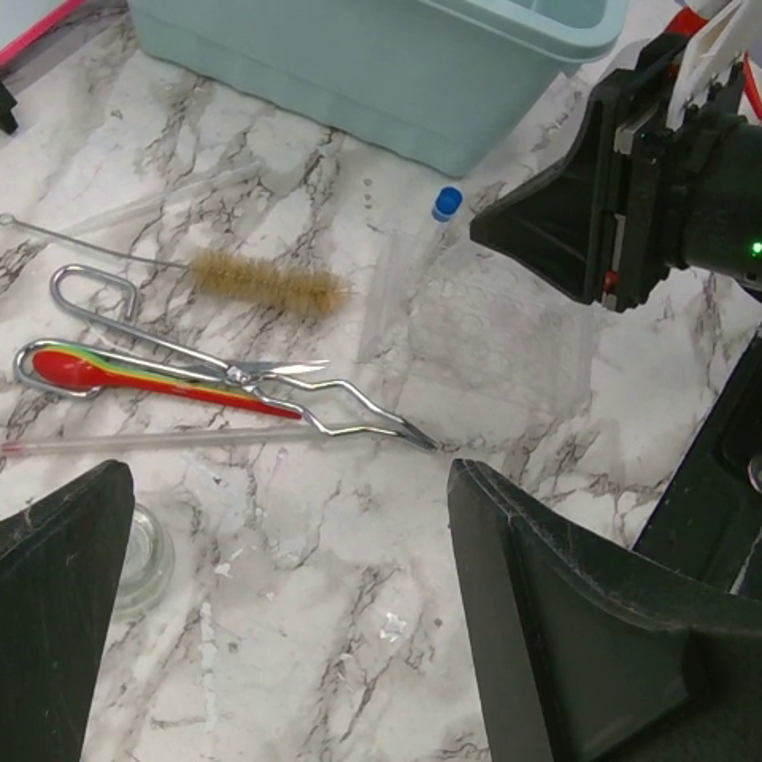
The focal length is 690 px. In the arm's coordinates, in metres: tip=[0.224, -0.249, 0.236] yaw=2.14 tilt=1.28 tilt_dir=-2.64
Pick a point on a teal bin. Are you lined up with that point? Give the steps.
Teal bin: pixel (416, 72)
Going straight down, the gripper lands at: (217, 594)
Gap right in the image: about 0.090 m
Gap up in the image: about 0.276 m
Image right, in the arm's axes = (cos(yaw), sin(yaw)) = (cos(2.14), sin(2.14)) = (-0.539, 0.842)
Image up, in the arm's axes = (-sin(yaw), cos(yaw)) = (-0.842, -0.539)
Move = gap right * image right + gap up * image up = 0.090 * (-0.539, 0.842) + 0.276 * (-0.842, -0.539) = (-0.281, -0.073) m
New position = tip + move = (0.224, -0.249) + (-0.281, -0.073) = (-0.057, -0.322) m
Length of the move = sqrt((-0.281)^2 + (-0.073)^2) = 0.290 m
Lined up (within 0.02 m)? 0.290 >= 0.02, so no
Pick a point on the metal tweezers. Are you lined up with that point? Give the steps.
Metal tweezers: pixel (243, 377)
Going straight down, the gripper lands at: (217, 594)
Gap right in the image: about 0.007 m
Gap up in the image: about 0.115 m
Image right, in the arm's axes = (cos(yaw), sin(yaw)) = (cos(2.14), sin(2.14)) = (-0.539, 0.842)
Image up, in the arm's axes = (-sin(yaw), cos(yaw)) = (-0.842, -0.539)
Move = gap right * image right + gap up * image up = 0.007 * (-0.539, 0.842) + 0.115 * (-0.842, -0.539) = (-0.101, -0.056) m
New position = tip + move = (0.224, -0.249) + (-0.101, -0.056) = (0.123, -0.305) m
Length of the move = sqrt((-0.101)^2 + (-0.056)^2) = 0.115 m
Lined up (within 0.02 m)? 0.115 >= 0.02, so no
